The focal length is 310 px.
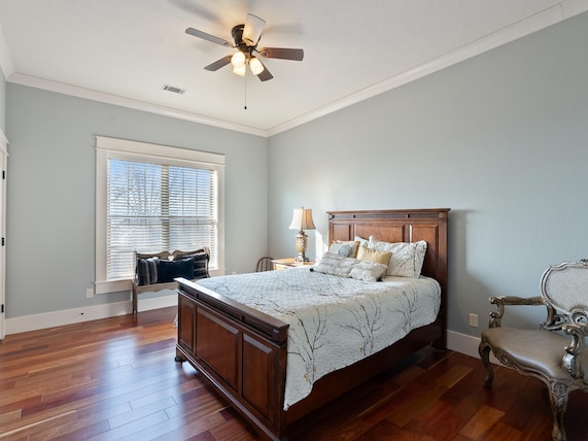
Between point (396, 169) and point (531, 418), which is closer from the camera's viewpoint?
point (531, 418)

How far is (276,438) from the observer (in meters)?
1.66

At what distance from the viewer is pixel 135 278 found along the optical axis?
3959 mm

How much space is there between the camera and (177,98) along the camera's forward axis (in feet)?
13.4

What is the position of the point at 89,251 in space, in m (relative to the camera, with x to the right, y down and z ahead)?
(-2.59, 0.40, 3.92)

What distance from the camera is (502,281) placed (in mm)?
2694

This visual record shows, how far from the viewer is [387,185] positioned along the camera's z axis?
358 centimetres

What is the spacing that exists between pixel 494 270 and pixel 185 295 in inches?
108

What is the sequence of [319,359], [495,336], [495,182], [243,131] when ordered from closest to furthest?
[319,359] → [495,336] → [495,182] → [243,131]

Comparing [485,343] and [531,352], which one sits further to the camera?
[485,343]

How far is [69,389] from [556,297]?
3635 millimetres

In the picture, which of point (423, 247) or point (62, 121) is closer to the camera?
point (423, 247)

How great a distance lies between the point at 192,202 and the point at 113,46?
7.71ft

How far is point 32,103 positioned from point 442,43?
4.43 metres

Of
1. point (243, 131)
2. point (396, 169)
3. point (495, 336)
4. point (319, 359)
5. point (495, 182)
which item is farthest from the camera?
point (243, 131)

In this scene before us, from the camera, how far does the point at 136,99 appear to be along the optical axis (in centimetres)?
414

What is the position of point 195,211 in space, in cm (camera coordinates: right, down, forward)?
(-155, -14, 484)

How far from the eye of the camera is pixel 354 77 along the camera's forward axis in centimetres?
346

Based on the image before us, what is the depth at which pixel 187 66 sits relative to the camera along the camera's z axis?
3.23 m

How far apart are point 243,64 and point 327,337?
222 centimetres

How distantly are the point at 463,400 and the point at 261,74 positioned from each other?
3.04 m

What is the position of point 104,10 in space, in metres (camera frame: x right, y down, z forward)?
(-1.46, -1.62, 2.39)

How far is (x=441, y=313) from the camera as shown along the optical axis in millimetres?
3013
